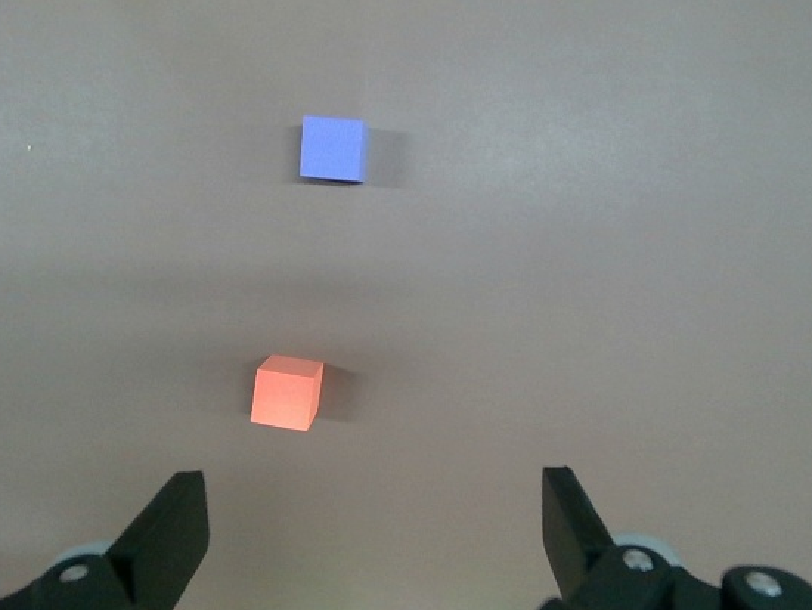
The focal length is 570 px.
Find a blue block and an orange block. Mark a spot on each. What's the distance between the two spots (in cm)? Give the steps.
Blue block: pixel (331, 142), depth ≈ 57.3 cm
Orange block: pixel (285, 401), depth ≈ 60.9 cm
Difference in the image plane ≈ 27.3 cm
Depth difference = 60.9 - 57.3 = 3.6 cm
Distance = √(difference in the image plane² + depth difference²) = √(27.3² + 3.6²) = 27.5 cm
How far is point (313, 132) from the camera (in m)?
0.57
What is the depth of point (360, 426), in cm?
67.3
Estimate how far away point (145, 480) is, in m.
0.69
